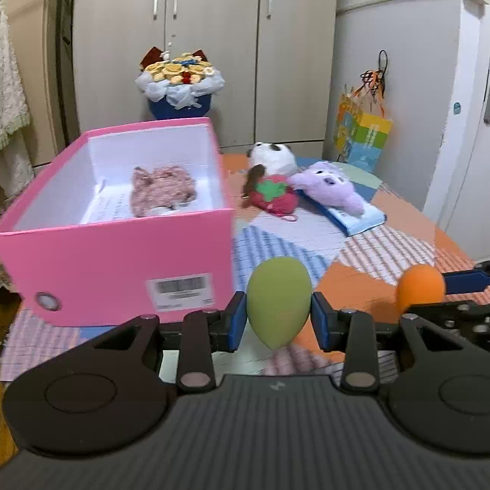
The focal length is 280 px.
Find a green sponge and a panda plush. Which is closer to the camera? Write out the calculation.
Green sponge: at (280, 288), depth ≈ 14.5 cm
Panda plush: at (276, 157), depth ≈ 41.0 cm
Compare the depths: 14.5 < 41.0
Closer to the camera: green sponge
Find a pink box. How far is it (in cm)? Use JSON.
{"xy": [83, 262], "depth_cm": 16.2}
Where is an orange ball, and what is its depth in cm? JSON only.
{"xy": [420, 285], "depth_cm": 18.3}
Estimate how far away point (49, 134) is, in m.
0.83
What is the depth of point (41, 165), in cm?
88.1
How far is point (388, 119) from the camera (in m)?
0.77
